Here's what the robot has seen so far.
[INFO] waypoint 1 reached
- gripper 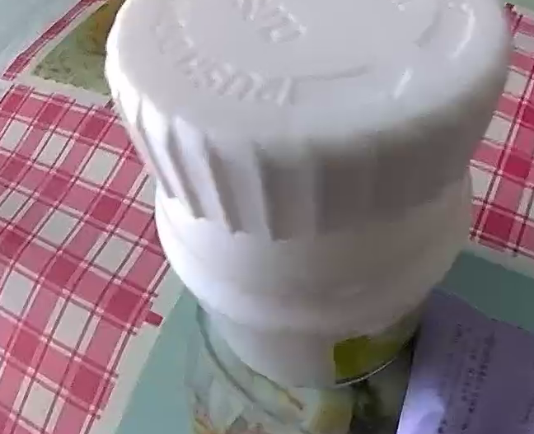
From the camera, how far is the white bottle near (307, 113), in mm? 47 millimetres
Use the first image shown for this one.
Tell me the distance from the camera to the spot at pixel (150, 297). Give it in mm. 147 millimetres
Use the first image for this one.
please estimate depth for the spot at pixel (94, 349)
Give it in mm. 141 millimetres
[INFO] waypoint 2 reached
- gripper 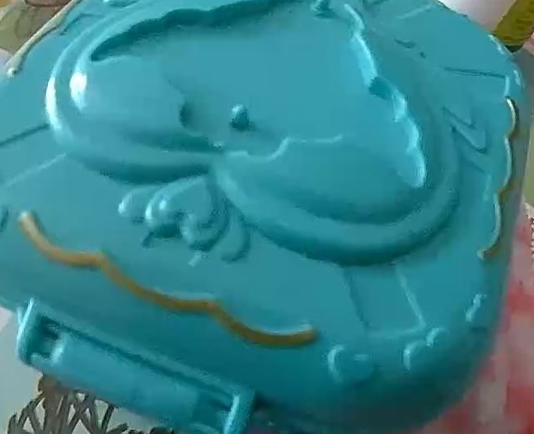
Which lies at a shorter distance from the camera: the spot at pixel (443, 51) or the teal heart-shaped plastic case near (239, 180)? The teal heart-shaped plastic case near (239, 180)
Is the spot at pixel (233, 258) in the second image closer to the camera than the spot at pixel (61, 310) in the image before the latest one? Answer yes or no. Yes
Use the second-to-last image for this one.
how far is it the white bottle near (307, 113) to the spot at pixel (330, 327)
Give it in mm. 41 millimetres
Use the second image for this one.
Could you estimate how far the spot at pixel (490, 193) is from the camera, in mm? 61 millimetres
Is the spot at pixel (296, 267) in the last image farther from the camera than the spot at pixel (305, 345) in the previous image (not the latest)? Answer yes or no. No
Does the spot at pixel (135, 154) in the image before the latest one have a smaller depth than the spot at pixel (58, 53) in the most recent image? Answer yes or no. No
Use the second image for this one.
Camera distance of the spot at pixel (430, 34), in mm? 76 millimetres
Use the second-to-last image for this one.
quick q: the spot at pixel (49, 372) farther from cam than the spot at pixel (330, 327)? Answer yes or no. Yes
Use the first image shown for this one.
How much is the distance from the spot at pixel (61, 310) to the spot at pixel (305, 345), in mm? 94 millimetres
